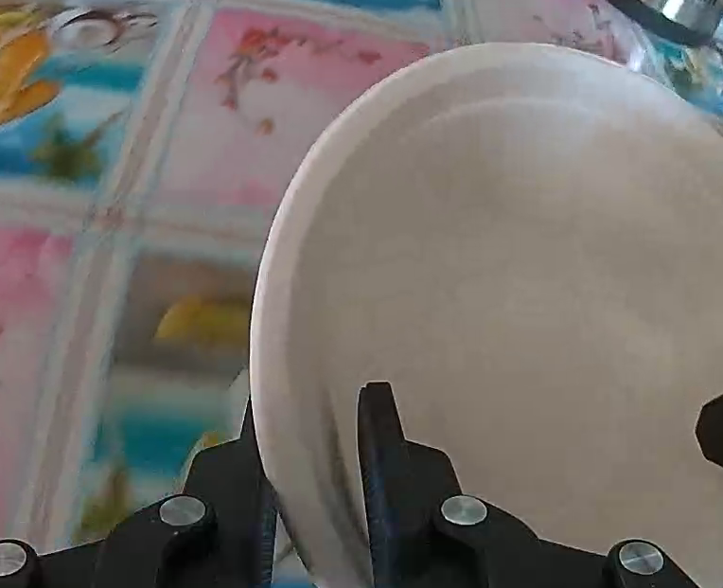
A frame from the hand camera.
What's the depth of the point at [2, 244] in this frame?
Approx. 6.9 inches.
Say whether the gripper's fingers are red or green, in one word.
Black
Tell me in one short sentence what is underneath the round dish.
A colorful patterned tablecloth is under the dish.
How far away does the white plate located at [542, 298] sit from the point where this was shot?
Approx. 6.2 inches.
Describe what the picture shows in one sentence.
A black gripper has its fingers on either side of the rim of a large, round, off-white dish above a colorful patterned tablecloth.
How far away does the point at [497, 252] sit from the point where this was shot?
Approx. 6.1 inches.
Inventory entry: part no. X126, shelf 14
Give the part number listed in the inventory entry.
Part no. X126
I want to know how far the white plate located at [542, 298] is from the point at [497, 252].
Approx. 0.8 inches.
